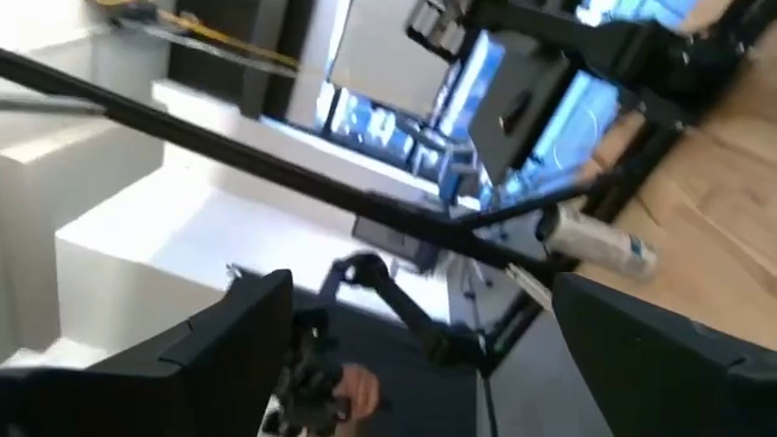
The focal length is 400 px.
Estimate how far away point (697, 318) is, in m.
0.44
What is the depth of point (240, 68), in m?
3.48
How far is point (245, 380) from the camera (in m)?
0.08
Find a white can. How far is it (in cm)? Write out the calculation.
Location: (573, 234)
Edges: (539, 222), (657, 261)
Apparent span = √((657 - 539)² + (261 - 222)²) = 124 px
True span ≈ 16.1 cm
Distance from the camera = focal length × true span / apparent span = 400 × 16.1 / 124 = 51.9 cm
